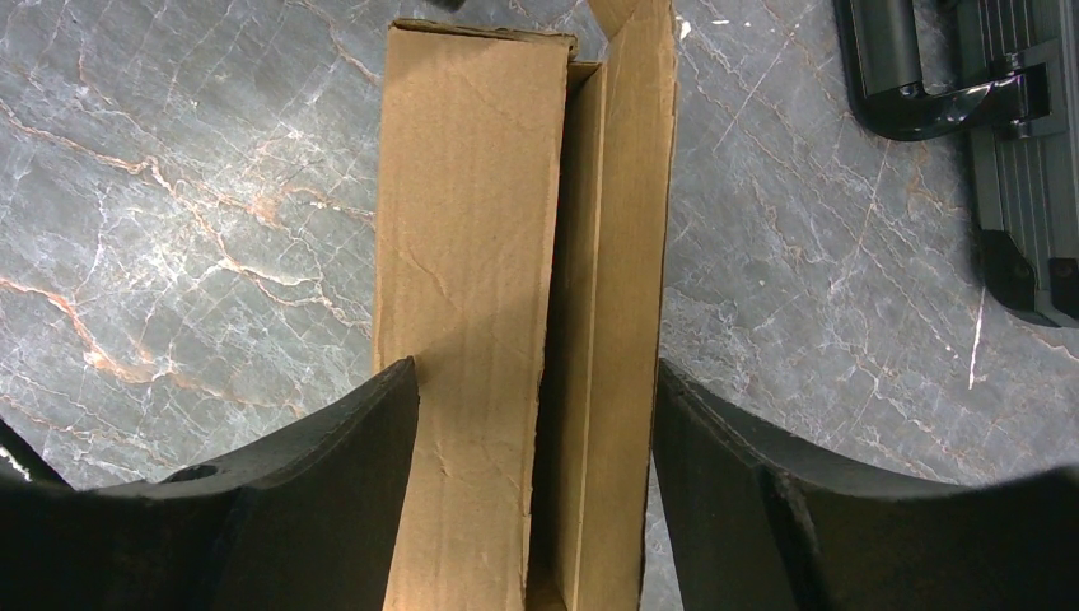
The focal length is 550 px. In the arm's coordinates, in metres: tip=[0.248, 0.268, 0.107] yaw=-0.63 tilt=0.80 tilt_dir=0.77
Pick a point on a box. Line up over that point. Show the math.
Box: pixel (529, 134)
Spot straight below the gripper: (528, 365)
Gap right in the picture ≈ 0.000 m
Gap up in the picture ≈ 0.063 m
Picture right, in the arm's axes = (cos(yaw), sin(yaw)) = (cos(-0.63), sin(-0.63)) = (0.808, -0.589)
Picture up, in the arm's axes = (-sin(yaw), cos(yaw)) = (0.589, 0.808)
Move = gap right · picture right + gap up · picture up = 0.000 · (0.808, -0.589) + 0.063 · (0.589, 0.808) = (0.037, 0.051) m
Target = tip + move = (0.248, 0.268) + (0.037, 0.051) = (0.285, 0.319) m
Distance to move = √(0.037² + 0.051²) = 0.063 m
Lined up before moving (within 0.02 m)? 0.063 ≥ 0.02, so no
